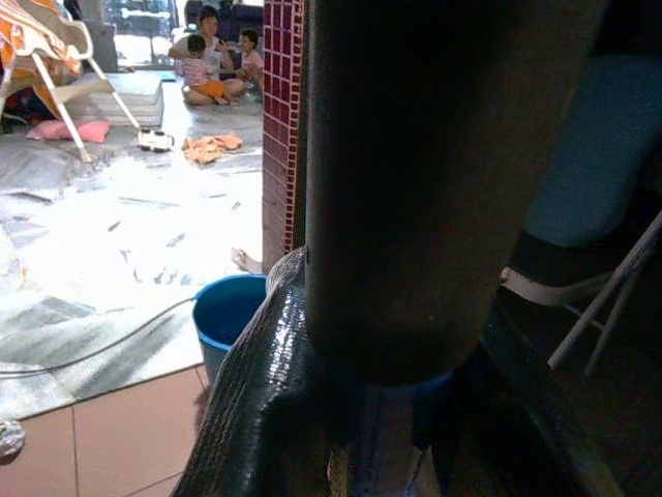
<question>Say the depth of point (x=112, y=302).
[1] 132 cm
[2] 272 cm
[3] 189 cm</question>
<answer>1</answer>
<question>checking depth order, point (x=399, y=458) or point (x=194, y=398) nearer the camera?
[1] point (x=399, y=458)
[2] point (x=194, y=398)</question>
<answer>1</answer>
<question>How far is point (x=283, y=129) from where the picture was taken?
[1] 50 cm
[2] 103 cm
[3] 213 cm</question>
<answer>2</answer>
<question>Distance of point (x=114, y=323) from camera < 80 cm?
[1] No
[2] Yes</question>
<answer>1</answer>
<question>point (x=106, y=316) further than 200 cm from cam
[1] Yes
[2] No</question>
<answer>2</answer>
<question>Point (x=194, y=398) to point (x=606, y=180), how far?
[1] 30 cm
[2] 109 cm
[3] 46 cm
[4] 71 cm</question>
<answer>2</answer>
<question>What's the camera's distance to point (x=606, y=180)?
[1] 210 cm
[2] 139 cm
[3] 317 cm
[4] 92 cm</question>
<answer>4</answer>
